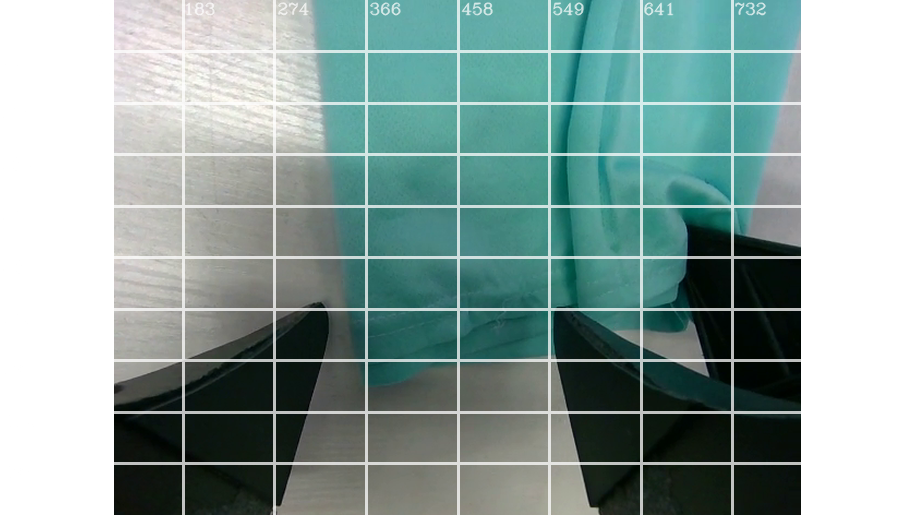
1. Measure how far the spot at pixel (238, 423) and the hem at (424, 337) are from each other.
Somewhere around 79 mm.
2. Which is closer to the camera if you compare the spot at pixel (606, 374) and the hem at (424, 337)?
The nearer one is the spot at pixel (606, 374).
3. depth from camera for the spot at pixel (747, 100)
Maybe 183 mm.
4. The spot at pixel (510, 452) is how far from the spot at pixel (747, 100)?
approx 186 mm
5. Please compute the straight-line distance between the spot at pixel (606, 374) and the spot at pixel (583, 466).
Looks like 35 mm.
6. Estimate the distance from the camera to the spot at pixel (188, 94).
About 126 mm from the camera.
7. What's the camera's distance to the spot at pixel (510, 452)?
Around 195 mm.
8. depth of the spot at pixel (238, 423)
About 90 mm from the camera.
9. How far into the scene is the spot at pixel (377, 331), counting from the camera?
156 mm or so.
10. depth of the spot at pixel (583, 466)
I'd say 116 mm.
